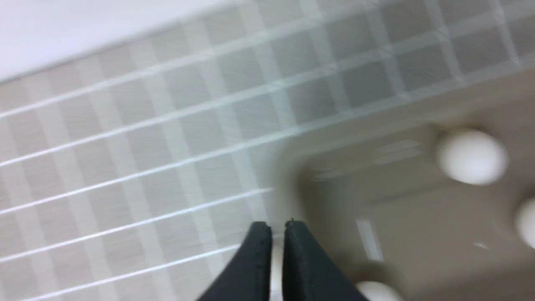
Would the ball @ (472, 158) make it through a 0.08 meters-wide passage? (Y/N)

Y

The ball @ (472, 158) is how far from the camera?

28.8 centimeters

